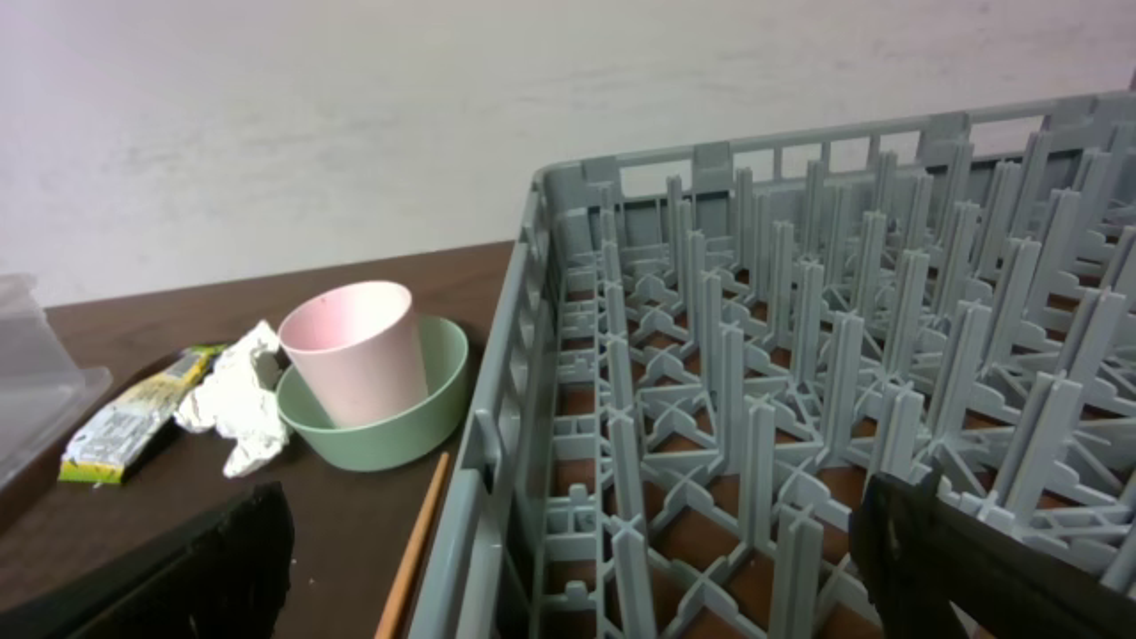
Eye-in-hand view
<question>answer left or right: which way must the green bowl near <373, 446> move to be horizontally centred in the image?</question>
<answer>right</answer>
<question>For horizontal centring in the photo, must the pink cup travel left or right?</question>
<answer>right</answer>
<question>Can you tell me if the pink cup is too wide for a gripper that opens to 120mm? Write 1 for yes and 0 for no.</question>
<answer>0</answer>
